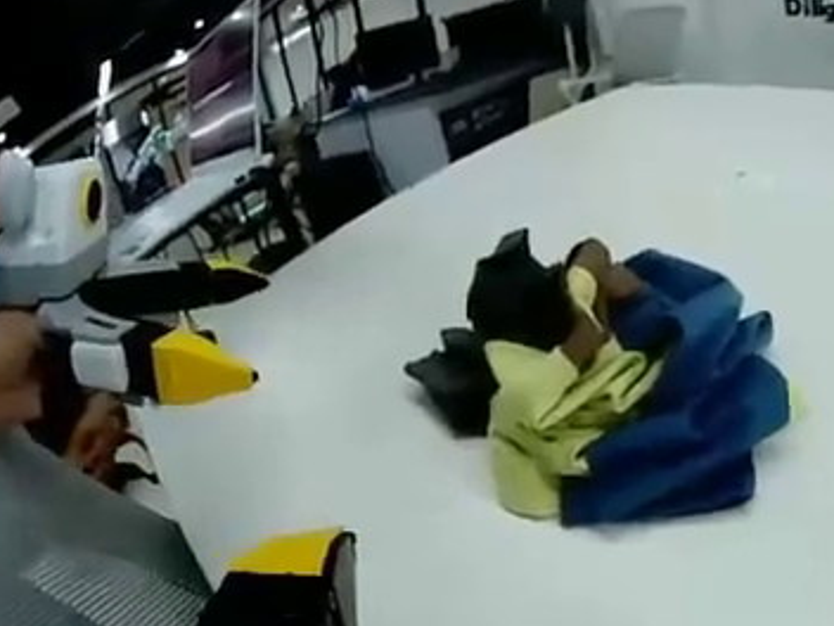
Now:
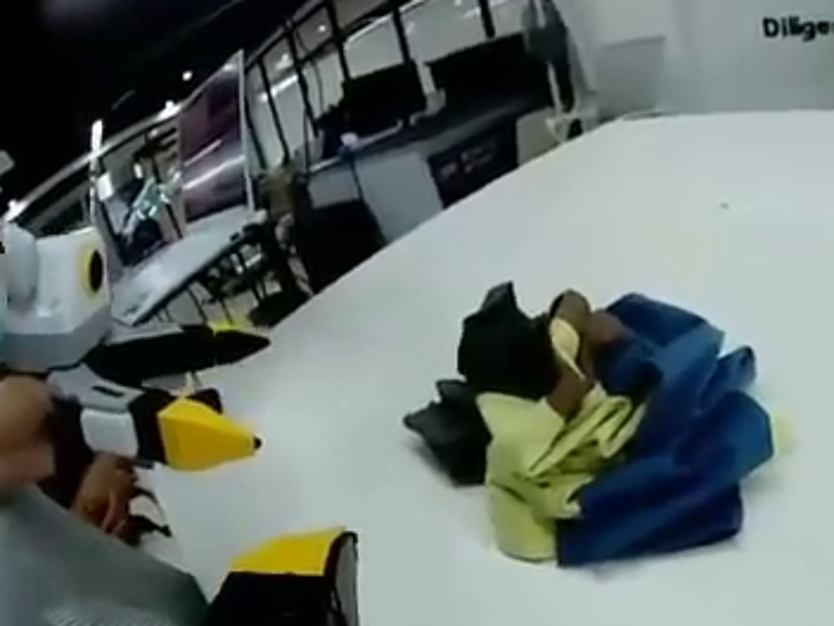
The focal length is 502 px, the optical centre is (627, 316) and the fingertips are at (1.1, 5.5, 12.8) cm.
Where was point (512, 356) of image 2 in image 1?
[526, 303]
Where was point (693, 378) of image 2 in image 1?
[710, 339]
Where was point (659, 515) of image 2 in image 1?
[672, 477]
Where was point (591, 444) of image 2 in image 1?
[603, 399]
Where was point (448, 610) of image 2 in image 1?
[445, 569]
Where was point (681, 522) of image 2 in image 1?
[693, 486]
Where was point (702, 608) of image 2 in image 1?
[710, 577]
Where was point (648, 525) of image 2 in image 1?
[658, 487]
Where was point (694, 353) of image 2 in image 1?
[713, 314]
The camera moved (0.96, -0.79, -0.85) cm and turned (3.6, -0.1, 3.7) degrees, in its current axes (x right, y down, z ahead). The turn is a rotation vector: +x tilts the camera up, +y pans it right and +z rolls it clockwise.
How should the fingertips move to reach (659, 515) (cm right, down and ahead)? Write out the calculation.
In image 1: (672, 477)
Lens distortion: small
With the camera's turn undone = (672, 477) rotated by (-3.6, 0.1, -3.7) degrees = (685, 509)
Disparity in x = 685 - 659 = 26 px
Pixels from centre = 685 - 627 = 58 px
Depth = (focal length * move right - pixels from centre * move ahead) / disparity = (502 * 0.96 - 58 * (-0.85)) / 26 = (481.92 - (-49.3)) / 26 = 531.22 / 26 = 20.4 cm
Right of the camera ~ 1.4 cm
Down from the camera ~ 8.6 cm
Offset = (right, down, depth) - fingertips = (1.4, 8.6, 20.4) - (1.1, 5.5, 12.8) = (0.3, 3.1, 7.6) cm
Would closing now pinch that exact spot? no
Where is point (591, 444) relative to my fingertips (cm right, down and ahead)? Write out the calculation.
In image 1: (603, 399)
Lens distortion: too large to triangulate
Estimated depth ~ 22.3 cm
Right of the camera ~ -1.7 cm
Down from the camera ~ 5.8 cm
Offset = (right, down, depth) - fingertips = (-1.7, 5.8, 22.3) - (1.1, 5.5, 12.8) = (-2.8, 0.3, 9.5) cm
Would closing now pinch that exact spot? no
